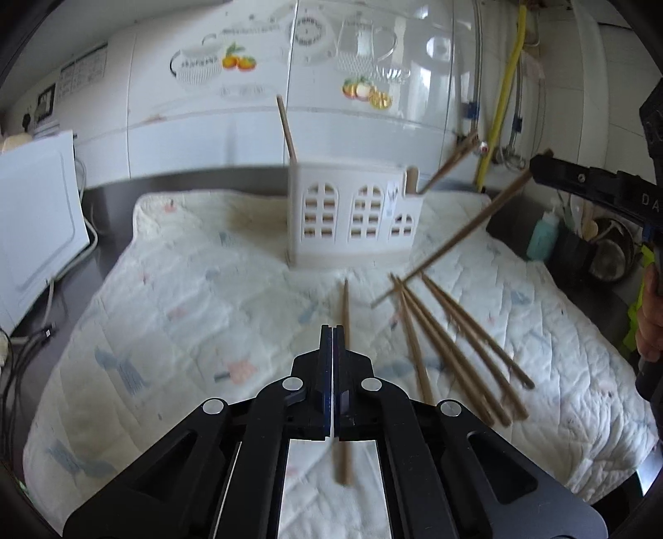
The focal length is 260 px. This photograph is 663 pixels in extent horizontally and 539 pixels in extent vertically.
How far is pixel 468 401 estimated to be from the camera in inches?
7.10

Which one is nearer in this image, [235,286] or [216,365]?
[216,365]

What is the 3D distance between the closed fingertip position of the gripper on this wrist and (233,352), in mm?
129

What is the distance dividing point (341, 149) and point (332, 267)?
0.803 ft

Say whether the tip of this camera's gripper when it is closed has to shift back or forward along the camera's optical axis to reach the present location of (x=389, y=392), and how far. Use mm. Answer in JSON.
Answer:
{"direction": "back", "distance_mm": 59}

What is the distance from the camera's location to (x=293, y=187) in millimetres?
294

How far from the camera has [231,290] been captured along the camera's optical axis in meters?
0.288

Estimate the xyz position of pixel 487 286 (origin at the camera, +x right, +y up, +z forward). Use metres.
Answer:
(0.239, -0.028, 0.346)

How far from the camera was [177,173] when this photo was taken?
392 mm

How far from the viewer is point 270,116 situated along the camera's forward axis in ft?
1.281

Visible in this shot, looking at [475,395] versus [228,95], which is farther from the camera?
[228,95]

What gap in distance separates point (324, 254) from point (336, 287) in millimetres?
53

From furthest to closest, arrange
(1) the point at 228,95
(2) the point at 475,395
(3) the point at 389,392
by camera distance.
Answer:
1. (1) the point at 228,95
2. (2) the point at 475,395
3. (3) the point at 389,392

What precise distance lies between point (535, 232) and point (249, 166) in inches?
25.33

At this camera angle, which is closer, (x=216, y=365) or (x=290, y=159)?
(x=216, y=365)

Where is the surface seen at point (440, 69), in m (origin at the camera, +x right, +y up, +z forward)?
(0.222, 0.416, 0.379)

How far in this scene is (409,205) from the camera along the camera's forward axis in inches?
13.46

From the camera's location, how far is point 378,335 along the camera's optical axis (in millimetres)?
251

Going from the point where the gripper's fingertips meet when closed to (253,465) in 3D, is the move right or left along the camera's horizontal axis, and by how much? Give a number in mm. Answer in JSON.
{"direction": "left", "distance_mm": 18}

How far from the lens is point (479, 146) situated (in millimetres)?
416

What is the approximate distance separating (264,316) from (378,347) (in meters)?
0.120

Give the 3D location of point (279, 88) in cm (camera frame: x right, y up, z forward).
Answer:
(-9.7, 31.8, 36.6)

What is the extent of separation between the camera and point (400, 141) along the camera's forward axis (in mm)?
459

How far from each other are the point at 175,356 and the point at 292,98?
1.426 ft

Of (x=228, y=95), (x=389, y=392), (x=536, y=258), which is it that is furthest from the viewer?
(x=536, y=258)

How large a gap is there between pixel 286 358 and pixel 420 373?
12.2 cm

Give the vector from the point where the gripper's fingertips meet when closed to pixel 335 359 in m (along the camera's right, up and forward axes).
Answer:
(0.001, 0.000, -0.037)
